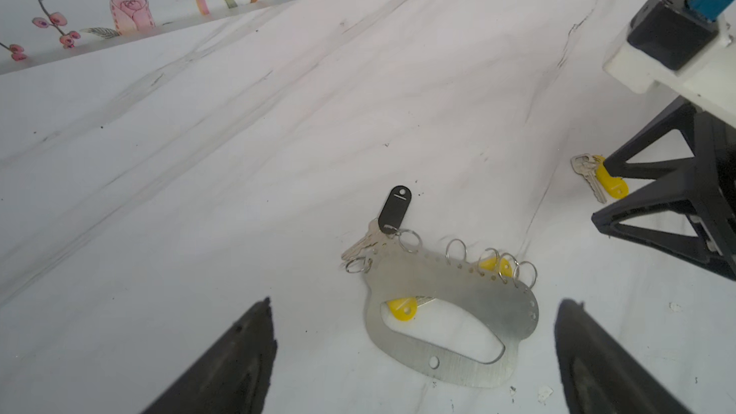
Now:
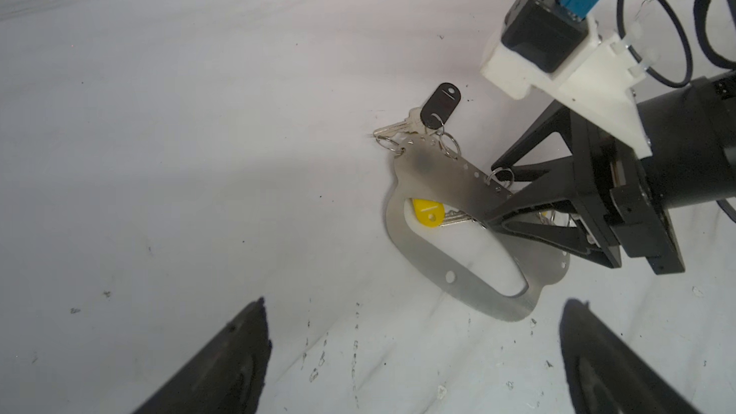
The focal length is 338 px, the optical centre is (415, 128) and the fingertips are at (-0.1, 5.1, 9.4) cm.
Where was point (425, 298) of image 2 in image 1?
[411, 394]
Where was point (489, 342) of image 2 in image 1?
out of view
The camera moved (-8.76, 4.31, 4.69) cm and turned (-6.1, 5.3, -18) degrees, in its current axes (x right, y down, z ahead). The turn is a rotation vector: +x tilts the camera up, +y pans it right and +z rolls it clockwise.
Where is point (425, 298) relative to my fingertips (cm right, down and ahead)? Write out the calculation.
Match in image 1: (411, 394)
Lens distortion: small
With the camera's turn undone = (411, 394) rotated by (6.1, -5.3, 18) degrees = (309, 326)
Disparity in x = 309 - 425 = -116 px
Pixels from centre = 309 - 415 = -106 px
Depth = (focal length * move right - pixels from centre * move ahead) / disparity = (338 * (-8.76) - (-106) * 4.69) / (-116) = (-2960.88 - (-497.14)) / (-116) = -2463.74 / (-116) = 21.2 cm
Right of the camera: about 0.6 cm
Down from the camera: about 10.0 cm
Offset = (right, down, depth) - fingertips = (0.6, 10.0, 21.2) - (-0.1, 5.1, 9.4) = (0.7, 4.9, 11.8) cm
Would closing now pinch that exact spot? no
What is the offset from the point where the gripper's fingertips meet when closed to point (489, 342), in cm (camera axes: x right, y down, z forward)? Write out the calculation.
Match in image 1: out of view, so can't triangulate
Depth by eye: about 21.9 cm
Right of the camera: about 4.8 cm
Down from the camera: about 13.0 cm
Offset = (right, down, depth) - fingertips = (4.8, 13.0, 21.9) - (-0.1, 5.1, 9.4) = (4.9, 7.9, 12.5) cm
Would closing now pinch that exact spot? no
